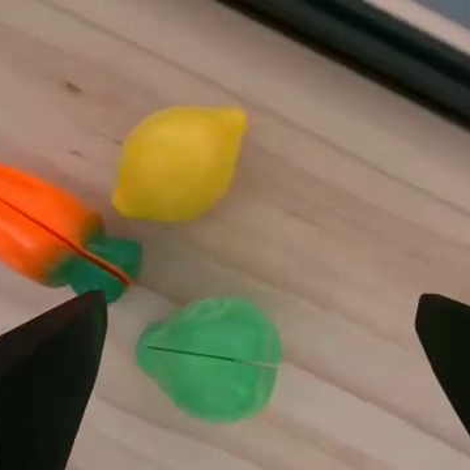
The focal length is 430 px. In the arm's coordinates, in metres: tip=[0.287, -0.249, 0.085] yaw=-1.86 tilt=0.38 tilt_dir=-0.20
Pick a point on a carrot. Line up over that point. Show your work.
Carrot: at (25, 235)
Spot straight below the gripper: (247, 283)
Gap right in the image ≈ -0.084 m
Gap up in the image ≈ 0.021 m
Image right, in the arm's axes = (cos(yaw), sin(yaw)) = (cos(-1.86), sin(-1.86)) = (-0.285, -0.958)
Image up, in the arm's axes = (-sin(yaw), cos(yaw)) = (0.958, -0.285)
Move = gap right * image right + gap up * image up = -0.084 * (-0.285, -0.958) + 0.021 * (0.958, -0.285) = (0.044, 0.074) m
New position = tip + move = (0.287, -0.249) + (0.044, 0.074) = (0.331, -0.175) m
Length of the move = sqrt(0.044^2 + 0.074^2) = 0.086 m
Already lined up (within 0.02 m)? 0.086 >= 0.02, so no
